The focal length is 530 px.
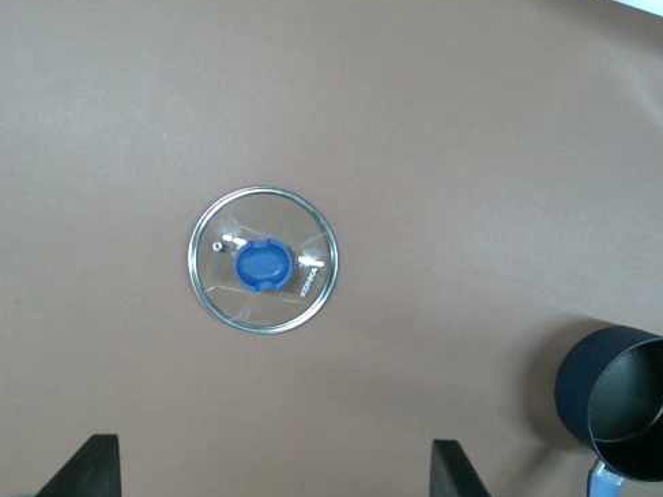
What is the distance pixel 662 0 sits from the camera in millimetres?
650

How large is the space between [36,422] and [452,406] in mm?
503

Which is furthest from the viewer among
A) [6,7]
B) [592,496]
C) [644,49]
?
[644,49]

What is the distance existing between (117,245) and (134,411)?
0.199m

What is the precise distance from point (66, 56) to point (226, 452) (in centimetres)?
49.3

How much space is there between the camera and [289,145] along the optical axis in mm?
611

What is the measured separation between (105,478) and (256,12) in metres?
0.566

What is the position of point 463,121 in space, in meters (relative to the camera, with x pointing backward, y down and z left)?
(-0.632, -0.148, -0.154)

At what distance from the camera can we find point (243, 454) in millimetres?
628

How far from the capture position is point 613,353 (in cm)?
59.1

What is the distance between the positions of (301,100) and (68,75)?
26.0cm

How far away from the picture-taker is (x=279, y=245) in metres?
0.565

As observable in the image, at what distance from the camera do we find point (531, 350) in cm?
66.1

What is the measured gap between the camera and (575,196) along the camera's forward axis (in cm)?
65.4

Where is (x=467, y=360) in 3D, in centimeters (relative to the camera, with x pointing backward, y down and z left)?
(-65.2, 13.8, -16.7)

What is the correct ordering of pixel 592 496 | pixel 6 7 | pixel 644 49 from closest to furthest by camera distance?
pixel 6 7 → pixel 592 496 → pixel 644 49

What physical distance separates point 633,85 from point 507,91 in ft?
0.517

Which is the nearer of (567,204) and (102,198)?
(102,198)

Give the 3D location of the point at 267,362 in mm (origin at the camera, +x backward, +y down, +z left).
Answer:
(-625, 137, 77)

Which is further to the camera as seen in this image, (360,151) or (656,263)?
(656,263)

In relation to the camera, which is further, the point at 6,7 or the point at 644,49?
the point at 644,49

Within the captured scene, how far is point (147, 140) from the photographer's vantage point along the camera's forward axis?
1.945 feet

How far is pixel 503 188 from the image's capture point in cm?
64.3
